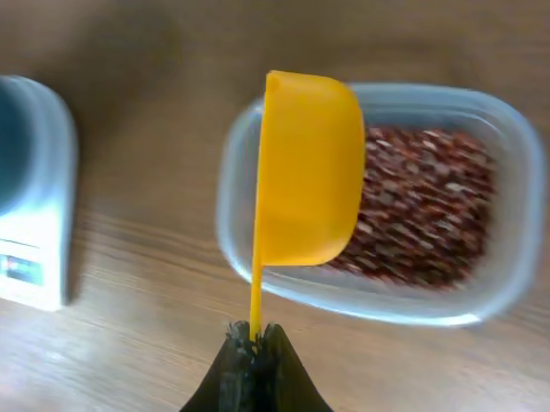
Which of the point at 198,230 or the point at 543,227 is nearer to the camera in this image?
the point at 543,227

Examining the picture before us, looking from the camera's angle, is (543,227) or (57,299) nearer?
(543,227)

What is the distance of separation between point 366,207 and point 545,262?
115 mm

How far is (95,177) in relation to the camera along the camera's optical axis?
0.35 metres

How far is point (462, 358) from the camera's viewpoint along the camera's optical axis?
0.798 ft

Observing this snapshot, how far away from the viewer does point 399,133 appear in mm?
221

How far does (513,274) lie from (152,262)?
0.877 feet

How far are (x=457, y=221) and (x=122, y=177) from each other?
280 millimetres

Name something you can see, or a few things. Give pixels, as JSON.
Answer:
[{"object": "yellow scoop", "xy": [308, 166]}]

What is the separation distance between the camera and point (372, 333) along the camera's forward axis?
0.26 metres

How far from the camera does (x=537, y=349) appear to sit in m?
0.23

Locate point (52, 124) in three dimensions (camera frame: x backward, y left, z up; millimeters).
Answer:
(-336, 207, 76)

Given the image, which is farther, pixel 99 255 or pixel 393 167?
pixel 99 255

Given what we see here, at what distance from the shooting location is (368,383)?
262 millimetres

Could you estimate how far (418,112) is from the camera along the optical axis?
0.649 feet

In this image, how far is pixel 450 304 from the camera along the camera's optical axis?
18.5 centimetres

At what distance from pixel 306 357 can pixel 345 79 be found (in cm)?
20.8

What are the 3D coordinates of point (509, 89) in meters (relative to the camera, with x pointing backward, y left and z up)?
(-0.240, -0.149, 0.074)
